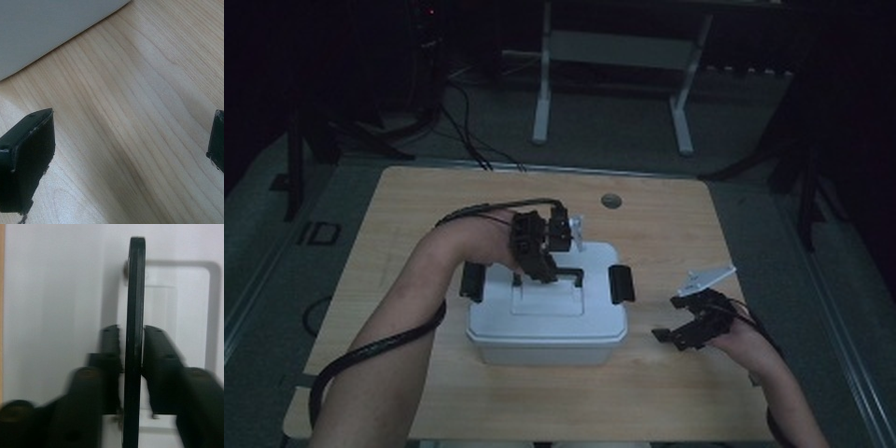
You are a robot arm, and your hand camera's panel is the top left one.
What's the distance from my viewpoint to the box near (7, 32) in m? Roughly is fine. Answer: 0.13
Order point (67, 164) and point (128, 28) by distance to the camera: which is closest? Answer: point (67, 164)
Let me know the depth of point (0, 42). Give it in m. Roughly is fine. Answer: 0.13
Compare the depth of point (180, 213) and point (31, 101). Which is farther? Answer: point (31, 101)
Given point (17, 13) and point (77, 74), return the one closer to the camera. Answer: point (17, 13)
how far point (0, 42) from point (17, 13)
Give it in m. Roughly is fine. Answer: 0.02
